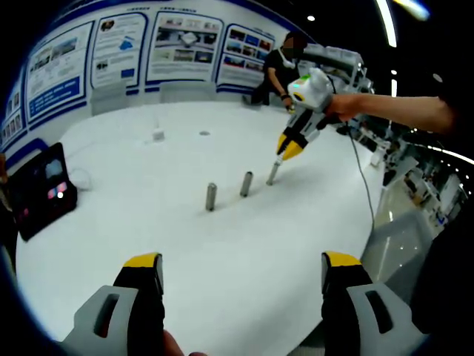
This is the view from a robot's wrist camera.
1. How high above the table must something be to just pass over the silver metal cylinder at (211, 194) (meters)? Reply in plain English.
It reaches 0.056m.
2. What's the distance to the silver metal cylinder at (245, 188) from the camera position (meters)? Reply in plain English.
0.309m from the camera.
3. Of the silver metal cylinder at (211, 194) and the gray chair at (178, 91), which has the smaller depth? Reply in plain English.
The silver metal cylinder is in front.
